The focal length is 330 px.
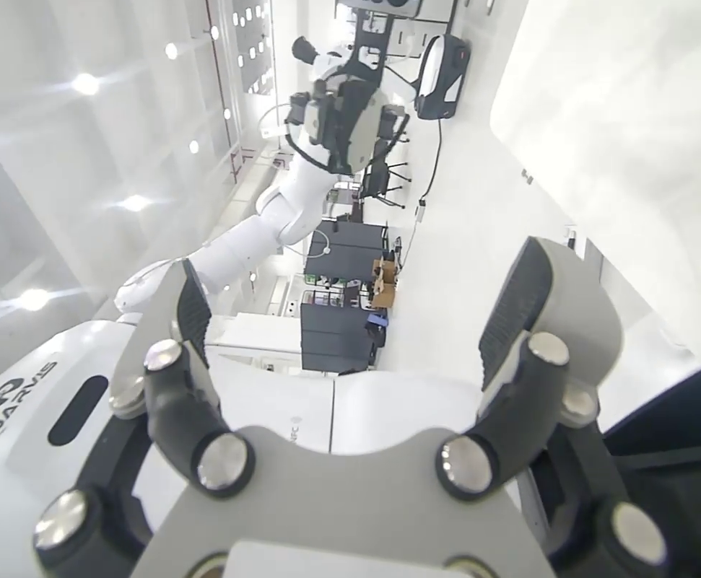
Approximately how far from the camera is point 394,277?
498.8 cm

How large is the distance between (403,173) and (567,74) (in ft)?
14.980

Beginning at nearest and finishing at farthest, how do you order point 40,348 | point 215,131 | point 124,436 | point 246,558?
point 246,558
point 124,436
point 40,348
point 215,131

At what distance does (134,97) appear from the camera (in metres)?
4.629

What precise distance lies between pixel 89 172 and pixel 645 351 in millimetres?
5960

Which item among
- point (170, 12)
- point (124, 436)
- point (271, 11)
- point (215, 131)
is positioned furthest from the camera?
point (215, 131)

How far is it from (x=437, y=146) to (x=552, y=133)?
10.377 feet

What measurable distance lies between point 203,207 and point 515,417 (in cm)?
743.1

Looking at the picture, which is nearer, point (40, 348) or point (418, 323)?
point (40, 348)

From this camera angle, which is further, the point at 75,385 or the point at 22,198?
the point at 22,198

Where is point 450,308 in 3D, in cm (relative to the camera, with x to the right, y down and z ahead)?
(81.8, 12.9, 270.7)

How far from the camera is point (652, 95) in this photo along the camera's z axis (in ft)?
0.867

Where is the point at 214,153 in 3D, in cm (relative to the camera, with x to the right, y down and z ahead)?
(-298.4, -300.9, 661.1)

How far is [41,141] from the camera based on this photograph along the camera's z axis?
375.8 cm

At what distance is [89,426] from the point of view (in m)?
0.353

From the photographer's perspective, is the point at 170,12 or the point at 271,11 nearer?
the point at 170,12

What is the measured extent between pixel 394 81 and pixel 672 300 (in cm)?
321.8

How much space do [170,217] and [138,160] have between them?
1186 mm

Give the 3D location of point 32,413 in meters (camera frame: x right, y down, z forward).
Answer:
(-0.308, 0.116, 0.337)

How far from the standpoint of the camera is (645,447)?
2.141ft

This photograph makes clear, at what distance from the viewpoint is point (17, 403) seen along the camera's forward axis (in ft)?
1.117

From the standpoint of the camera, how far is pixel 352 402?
0.397m

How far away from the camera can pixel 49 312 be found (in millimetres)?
4532
